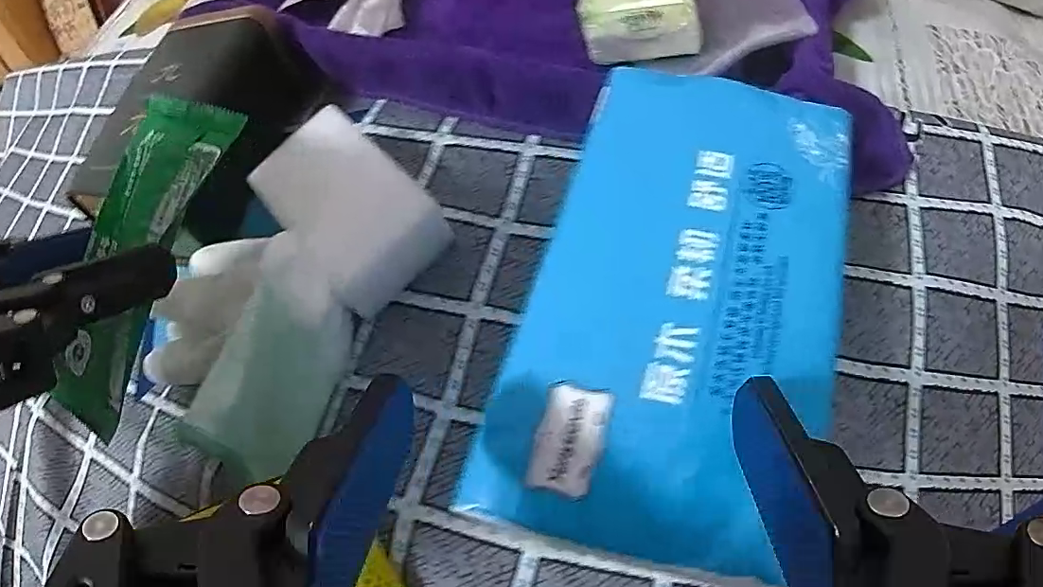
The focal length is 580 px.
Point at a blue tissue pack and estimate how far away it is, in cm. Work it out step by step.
Position in the image: (676, 291)
Endpoints: (533, 280), (837, 363)
Size in pixels = sqrt((837 - 533)^2 + (363 - 280)^2) = 315 px
Physical size ≈ 8.5 cm
Distance = focal length * physical size / size in pixels = 580 * 8.5 / 315 = 15.7 cm
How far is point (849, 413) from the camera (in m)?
0.181
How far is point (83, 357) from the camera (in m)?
0.149
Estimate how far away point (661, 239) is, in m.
0.160
